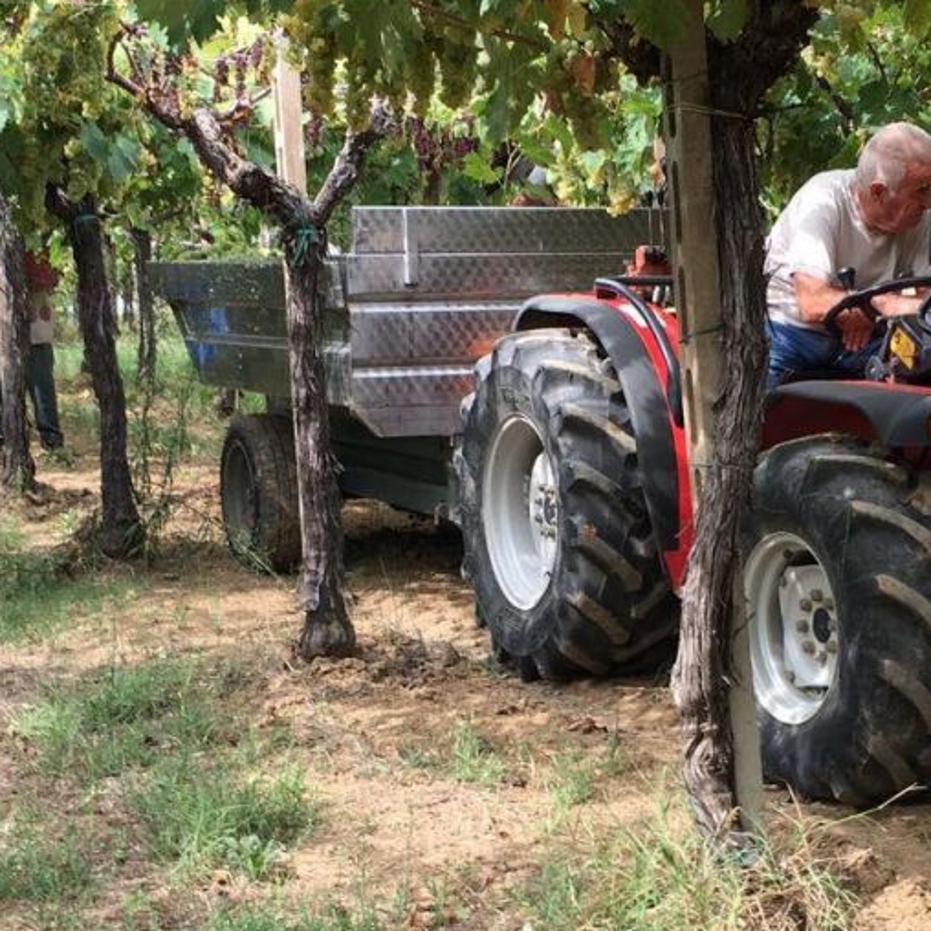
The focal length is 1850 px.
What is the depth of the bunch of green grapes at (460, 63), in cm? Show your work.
Endpoints: (458, 32), (454, 109)
Physical size: about 16.6 cm
Apparent size = sqrt((458 - 454)^2 + (109 - 32)^2) = 77 px
Distance = focal length * physical size / apparent size = 1850 * 16.6 / 77 = 398.8 cm
